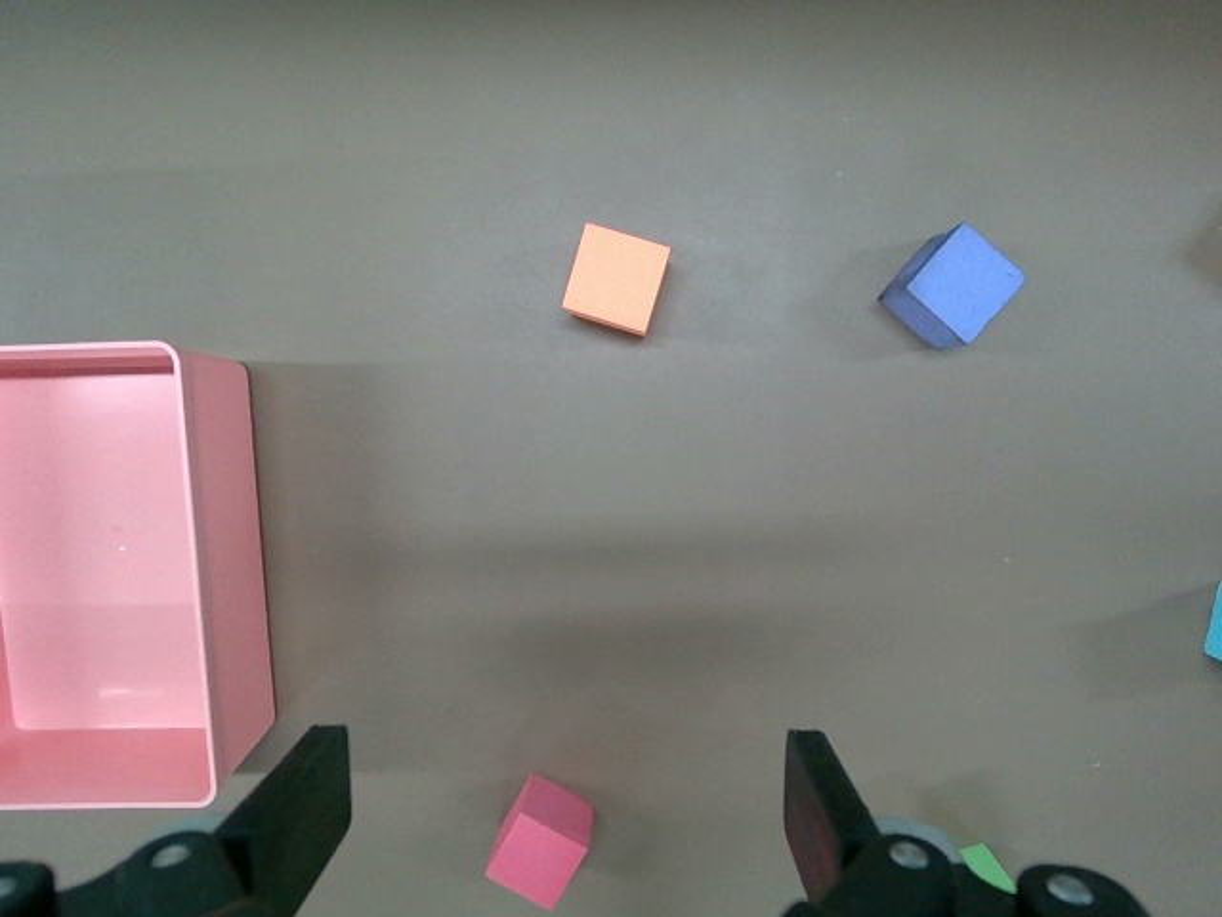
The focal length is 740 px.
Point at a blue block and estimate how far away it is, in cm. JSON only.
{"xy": [957, 281], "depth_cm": 49.6}
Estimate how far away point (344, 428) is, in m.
0.581
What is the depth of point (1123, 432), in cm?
56.4
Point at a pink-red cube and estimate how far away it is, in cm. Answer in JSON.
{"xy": [541, 849], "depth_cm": 55.0}
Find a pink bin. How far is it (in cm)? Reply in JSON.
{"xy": [138, 702], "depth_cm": 60.6}
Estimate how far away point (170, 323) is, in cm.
57.6
